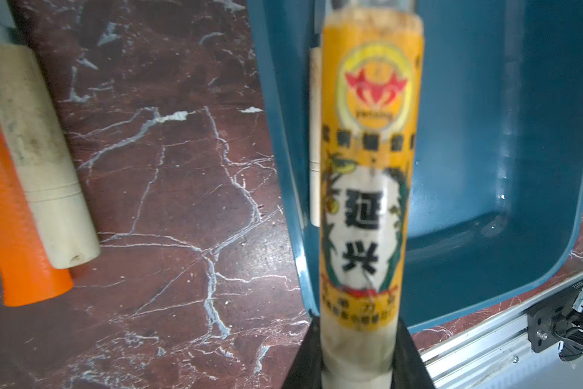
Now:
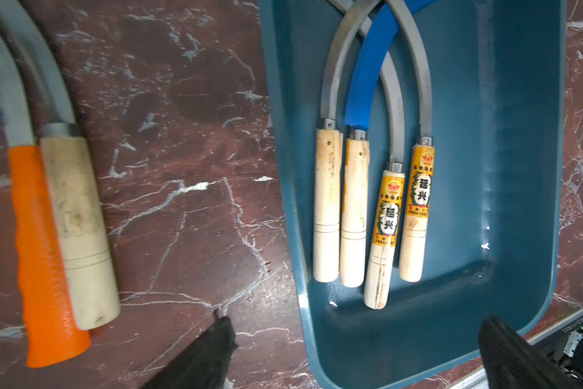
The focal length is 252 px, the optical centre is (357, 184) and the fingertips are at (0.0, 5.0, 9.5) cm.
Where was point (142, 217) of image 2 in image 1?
[114, 150]
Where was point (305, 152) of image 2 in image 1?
[297, 78]
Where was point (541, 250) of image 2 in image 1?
[565, 196]
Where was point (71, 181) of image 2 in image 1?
[19, 98]
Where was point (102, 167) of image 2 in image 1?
[59, 88]
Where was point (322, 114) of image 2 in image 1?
[316, 29]
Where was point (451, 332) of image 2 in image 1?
[456, 285]
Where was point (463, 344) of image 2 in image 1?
[468, 296]
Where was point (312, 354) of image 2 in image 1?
[308, 299]
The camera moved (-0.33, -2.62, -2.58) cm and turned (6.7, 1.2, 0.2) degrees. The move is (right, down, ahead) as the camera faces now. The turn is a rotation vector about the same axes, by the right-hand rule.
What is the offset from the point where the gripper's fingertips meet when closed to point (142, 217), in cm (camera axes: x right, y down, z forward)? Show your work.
Match in image 1: (114, 150)
Lens distortion: small, but non-square pixels can throw off triangulation
Depth ≈ 20.0 cm
Right of the camera = (x − centre x) × depth ÷ focal length = (142 − 357) × 20.0 ÷ 252 = -17.1 cm
Down from the camera = (y − centre y) × depth ÷ focal length = (217 − 184) × 20.0 ÷ 252 = 2.6 cm
From the fingertips = (right, down, depth) − fingertips = (-17.1, 2.6, 20.0) − (0.0, 5.0, 9.5) = (-17.1, -2.4, 10.5) cm
Between the fingers? no
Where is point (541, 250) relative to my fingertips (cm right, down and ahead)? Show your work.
Match in image 1: (565, 196)
Lens distortion: small, but non-square pixels can throw off triangulation
Depth ≈ 25.6 cm
Right of the camera ≈ 18.8 cm
Down from the camera ≈ 6.3 cm
From the fingertips = (right, down, depth) − fingertips = (18.8, 6.3, 25.6) − (0.0, 5.0, 9.5) = (18.8, 1.3, 16.1) cm
Between the fingers? no
